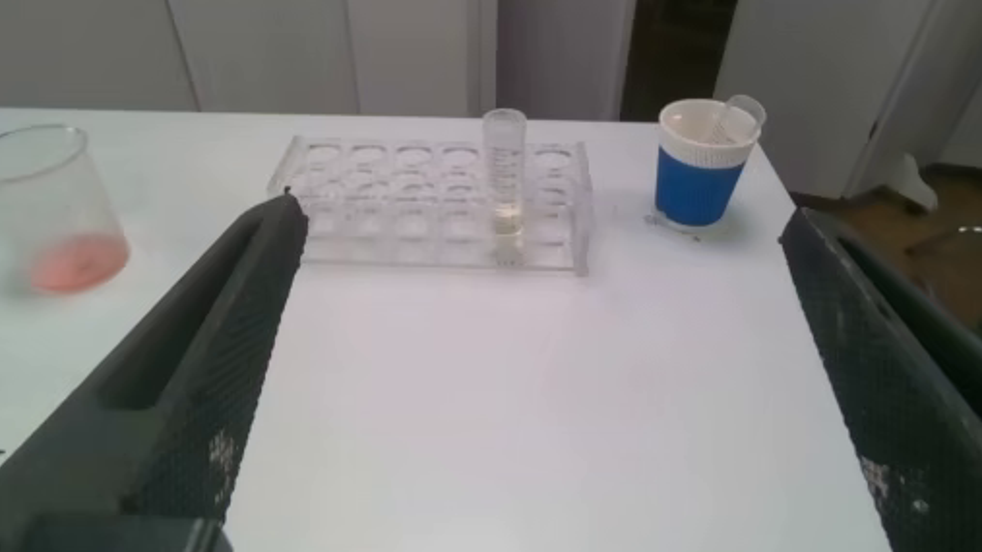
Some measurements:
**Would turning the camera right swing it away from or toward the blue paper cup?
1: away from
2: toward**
2

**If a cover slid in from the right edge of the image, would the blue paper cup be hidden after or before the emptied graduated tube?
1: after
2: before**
2

